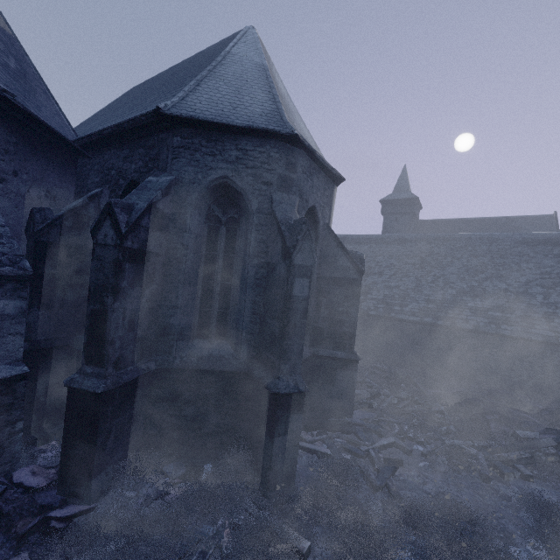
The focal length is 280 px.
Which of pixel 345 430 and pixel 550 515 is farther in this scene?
pixel 345 430

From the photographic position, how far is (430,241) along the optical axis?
2111 cm

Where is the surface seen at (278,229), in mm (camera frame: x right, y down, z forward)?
(-27, -1044, 5809)

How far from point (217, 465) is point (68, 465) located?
2580 millimetres

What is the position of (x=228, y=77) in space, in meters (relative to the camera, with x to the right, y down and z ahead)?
(-1.29, -5.12, 7.07)

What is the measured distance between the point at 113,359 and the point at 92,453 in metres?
1.49

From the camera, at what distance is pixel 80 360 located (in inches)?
252

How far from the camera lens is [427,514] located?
17.0ft

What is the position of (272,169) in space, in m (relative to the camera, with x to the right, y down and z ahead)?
(-0.16, -2.42, 6.12)

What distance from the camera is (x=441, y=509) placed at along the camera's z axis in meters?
5.39

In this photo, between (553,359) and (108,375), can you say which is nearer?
(108,375)

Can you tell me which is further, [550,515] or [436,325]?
[436,325]

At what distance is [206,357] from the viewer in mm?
6055

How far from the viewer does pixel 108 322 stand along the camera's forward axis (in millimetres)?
4656

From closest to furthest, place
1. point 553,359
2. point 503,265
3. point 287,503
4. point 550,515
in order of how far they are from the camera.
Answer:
point 287,503, point 550,515, point 553,359, point 503,265

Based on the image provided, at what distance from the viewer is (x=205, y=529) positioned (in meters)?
4.60

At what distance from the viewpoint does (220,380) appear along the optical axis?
19.4 ft

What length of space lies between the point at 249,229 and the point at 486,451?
8.82 metres

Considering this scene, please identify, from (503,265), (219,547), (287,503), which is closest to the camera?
(219,547)

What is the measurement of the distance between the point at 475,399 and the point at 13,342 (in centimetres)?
1376

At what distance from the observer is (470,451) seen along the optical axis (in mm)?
7777

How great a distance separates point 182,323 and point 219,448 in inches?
107

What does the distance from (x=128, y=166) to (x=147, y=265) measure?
311cm
